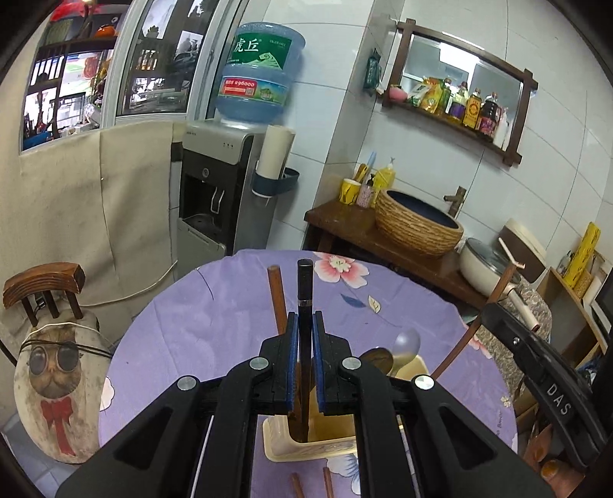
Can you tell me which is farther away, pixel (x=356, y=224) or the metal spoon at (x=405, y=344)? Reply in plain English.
Measured from the camera, the farther of pixel (x=356, y=224) and the metal spoon at (x=405, y=344) is pixel (x=356, y=224).
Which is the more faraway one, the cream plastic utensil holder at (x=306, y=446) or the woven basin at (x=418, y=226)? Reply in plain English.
Of the cream plastic utensil holder at (x=306, y=446) and the woven basin at (x=418, y=226), the more distant from the viewpoint is the woven basin.
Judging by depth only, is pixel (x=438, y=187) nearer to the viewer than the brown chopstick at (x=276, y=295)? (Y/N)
N.
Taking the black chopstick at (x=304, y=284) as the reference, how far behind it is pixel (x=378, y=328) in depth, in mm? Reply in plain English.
Along the optical axis, pixel (x=378, y=328) is offset behind the black chopstick at (x=304, y=284) by 326 mm.
